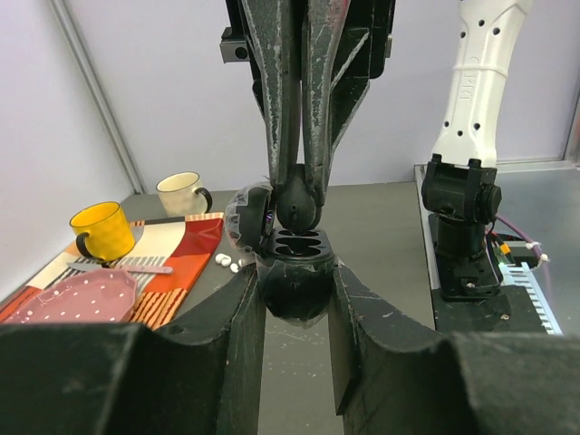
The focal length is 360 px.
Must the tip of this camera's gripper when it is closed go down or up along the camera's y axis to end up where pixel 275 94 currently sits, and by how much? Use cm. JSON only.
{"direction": "up", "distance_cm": 5.8}

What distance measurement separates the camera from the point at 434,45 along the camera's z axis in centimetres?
65.5

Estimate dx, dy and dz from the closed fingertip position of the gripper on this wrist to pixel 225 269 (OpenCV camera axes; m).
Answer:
(-0.115, 0.065, 0.432)

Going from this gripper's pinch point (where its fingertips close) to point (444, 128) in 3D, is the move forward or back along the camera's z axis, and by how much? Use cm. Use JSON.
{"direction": "forward", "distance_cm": 28.8}

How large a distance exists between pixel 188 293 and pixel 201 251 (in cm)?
10.1

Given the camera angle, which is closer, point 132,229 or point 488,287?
point 488,287

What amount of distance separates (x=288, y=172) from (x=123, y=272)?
0.56 m

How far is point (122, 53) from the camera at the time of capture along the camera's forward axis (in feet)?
2.59

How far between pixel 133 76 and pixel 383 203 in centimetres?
63.4

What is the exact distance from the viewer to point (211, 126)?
0.83 m

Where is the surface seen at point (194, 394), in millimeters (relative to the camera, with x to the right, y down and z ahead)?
(-16, 28, 55)

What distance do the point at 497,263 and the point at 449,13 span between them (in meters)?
0.45

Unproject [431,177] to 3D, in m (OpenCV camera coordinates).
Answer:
(0.175, -0.052, 0.450)

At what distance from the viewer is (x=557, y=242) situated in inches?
20.05

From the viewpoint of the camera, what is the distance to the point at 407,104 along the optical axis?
28.32 inches

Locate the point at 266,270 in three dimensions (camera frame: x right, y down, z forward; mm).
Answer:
(-9, 16, 110)

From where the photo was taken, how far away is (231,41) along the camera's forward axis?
0.540ft

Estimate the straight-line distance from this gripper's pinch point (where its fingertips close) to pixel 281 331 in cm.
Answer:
33.0

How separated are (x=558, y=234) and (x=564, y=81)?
1.051 ft

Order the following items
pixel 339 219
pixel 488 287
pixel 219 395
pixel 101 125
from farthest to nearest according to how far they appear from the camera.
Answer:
pixel 101 125
pixel 339 219
pixel 488 287
pixel 219 395

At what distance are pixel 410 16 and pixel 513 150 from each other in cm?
34.8

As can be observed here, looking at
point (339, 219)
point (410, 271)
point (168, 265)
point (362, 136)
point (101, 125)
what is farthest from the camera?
point (101, 125)

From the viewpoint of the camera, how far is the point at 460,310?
16.99 inches

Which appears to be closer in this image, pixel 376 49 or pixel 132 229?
pixel 376 49

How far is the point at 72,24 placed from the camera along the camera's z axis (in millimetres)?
771

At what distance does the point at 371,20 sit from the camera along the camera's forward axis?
0.457 ft

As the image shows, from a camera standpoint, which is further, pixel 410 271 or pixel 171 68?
pixel 171 68
